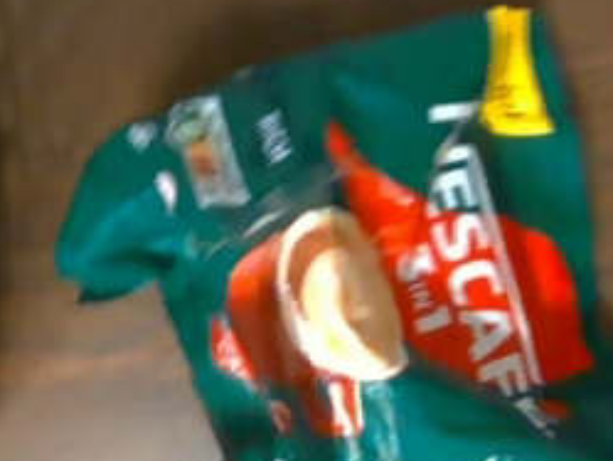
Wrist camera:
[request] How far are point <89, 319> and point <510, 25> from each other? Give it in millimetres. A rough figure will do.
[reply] 227
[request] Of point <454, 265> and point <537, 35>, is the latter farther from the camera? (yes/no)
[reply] yes
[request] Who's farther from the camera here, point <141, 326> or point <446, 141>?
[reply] point <141, 326>
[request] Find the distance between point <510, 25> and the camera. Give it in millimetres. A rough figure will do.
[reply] 323
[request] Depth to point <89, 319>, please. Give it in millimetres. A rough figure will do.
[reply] 374
